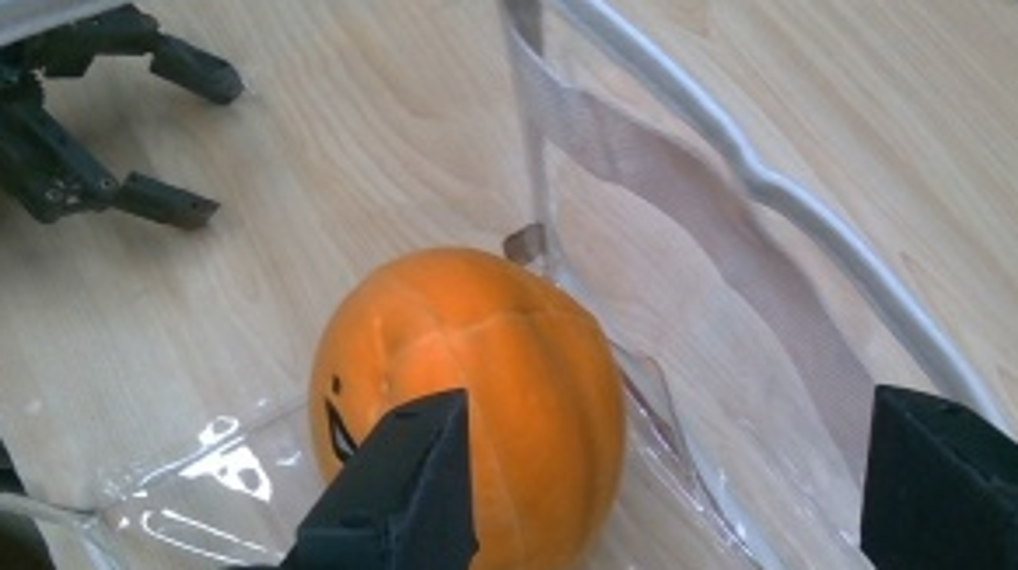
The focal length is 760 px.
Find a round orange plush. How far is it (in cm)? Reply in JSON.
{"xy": [453, 323], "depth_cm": 22.5}
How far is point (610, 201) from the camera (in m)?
0.401
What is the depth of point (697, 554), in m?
0.340
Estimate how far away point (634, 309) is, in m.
0.380
